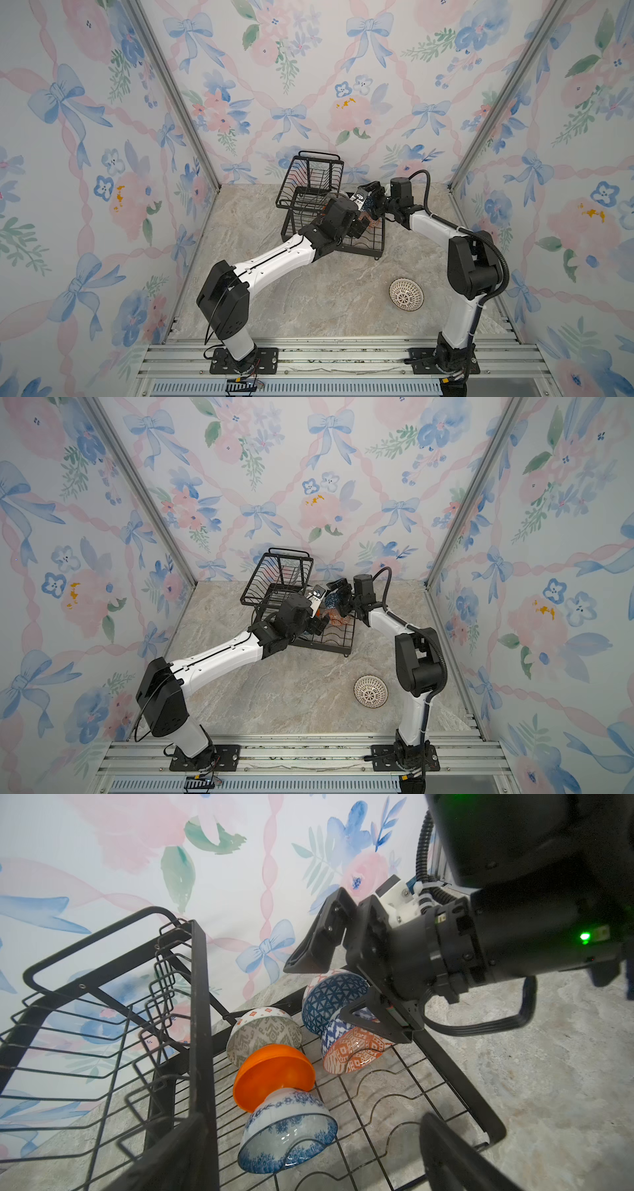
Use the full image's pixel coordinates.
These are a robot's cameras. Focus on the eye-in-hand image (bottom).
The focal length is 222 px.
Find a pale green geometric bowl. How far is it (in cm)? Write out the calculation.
Position in the image: (263, 1033)
Edges: (227, 1044), (296, 1022)
Size in pixels = √((296 − 227)² + (1044 − 1022)²) = 72 px
True size ≈ 10.5 cm
Distance from the camera = focal length × true size ÷ size in pixels = 222 × 10.5 ÷ 72 = 32.4 cm
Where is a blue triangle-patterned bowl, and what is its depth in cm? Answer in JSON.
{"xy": [334, 1000], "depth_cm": 30.5}
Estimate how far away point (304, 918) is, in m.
0.499
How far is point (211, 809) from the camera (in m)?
0.325
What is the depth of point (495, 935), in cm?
12.0
